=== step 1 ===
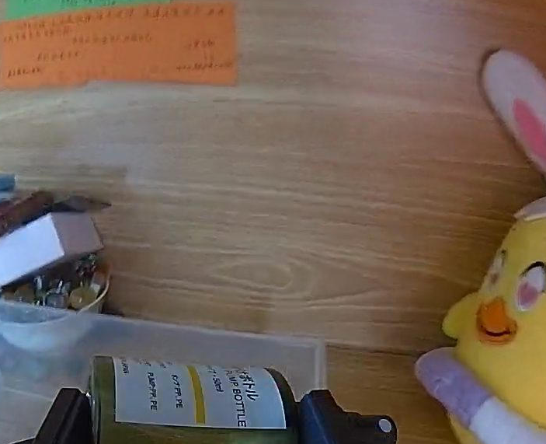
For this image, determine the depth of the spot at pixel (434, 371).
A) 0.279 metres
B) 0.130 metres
A)
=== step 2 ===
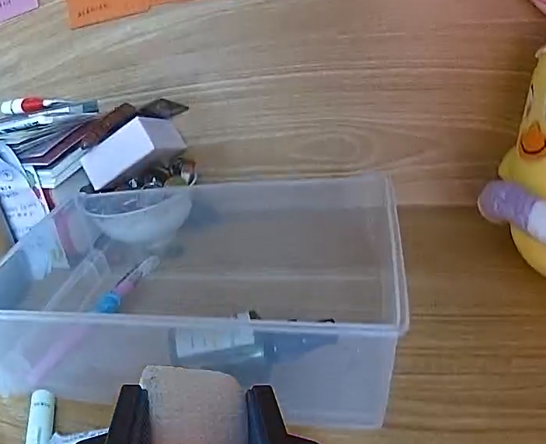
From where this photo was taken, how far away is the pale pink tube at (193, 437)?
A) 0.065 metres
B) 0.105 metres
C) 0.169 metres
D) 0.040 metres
B)
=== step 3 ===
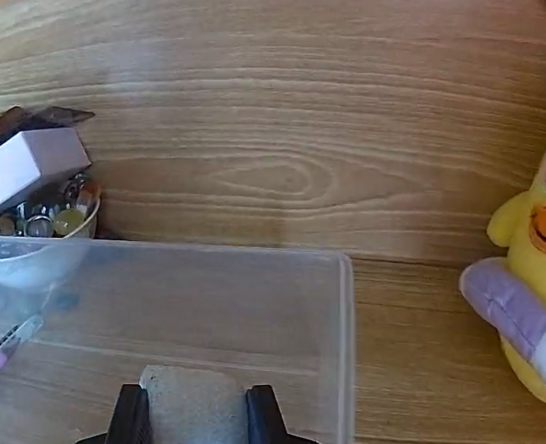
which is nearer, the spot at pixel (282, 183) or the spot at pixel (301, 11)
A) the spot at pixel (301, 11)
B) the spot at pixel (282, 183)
A)
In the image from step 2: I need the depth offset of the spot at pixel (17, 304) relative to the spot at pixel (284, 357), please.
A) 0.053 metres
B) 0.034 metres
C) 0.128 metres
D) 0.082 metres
D)
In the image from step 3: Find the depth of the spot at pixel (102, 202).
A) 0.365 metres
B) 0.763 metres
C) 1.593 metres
A)
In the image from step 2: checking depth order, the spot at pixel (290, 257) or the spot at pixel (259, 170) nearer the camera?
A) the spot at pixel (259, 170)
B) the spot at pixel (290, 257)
B)
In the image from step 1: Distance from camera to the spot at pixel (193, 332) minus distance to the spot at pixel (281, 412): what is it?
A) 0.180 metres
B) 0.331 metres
A)
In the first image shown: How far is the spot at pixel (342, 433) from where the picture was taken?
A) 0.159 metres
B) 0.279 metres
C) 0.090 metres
C)
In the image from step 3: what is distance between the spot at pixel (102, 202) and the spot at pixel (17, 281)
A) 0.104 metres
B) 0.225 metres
A)
